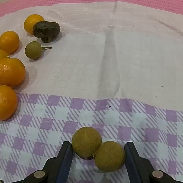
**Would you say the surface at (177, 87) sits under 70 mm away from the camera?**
No

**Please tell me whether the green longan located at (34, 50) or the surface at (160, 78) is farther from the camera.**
That would be the green longan located at (34, 50).

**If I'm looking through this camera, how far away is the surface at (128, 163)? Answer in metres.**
Maybe 0.095 m.

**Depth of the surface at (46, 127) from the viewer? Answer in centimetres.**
The depth is 13.8 cm.

